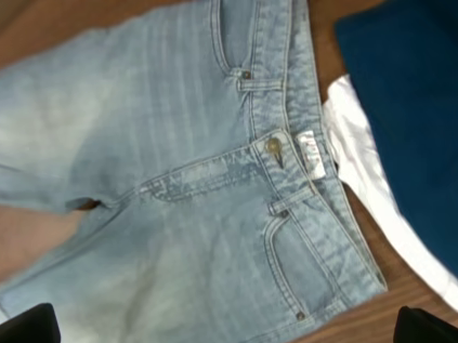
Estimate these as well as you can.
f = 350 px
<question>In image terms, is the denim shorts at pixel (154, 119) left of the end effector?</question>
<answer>yes</answer>
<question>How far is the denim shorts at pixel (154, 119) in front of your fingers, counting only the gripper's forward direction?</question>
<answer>0.372 metres from the fingertips.</answer>
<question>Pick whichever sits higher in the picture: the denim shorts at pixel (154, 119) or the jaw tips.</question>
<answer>In the picture, the denim shorts at pixel (154, 119) appears higher than the jaw tips.</answer>
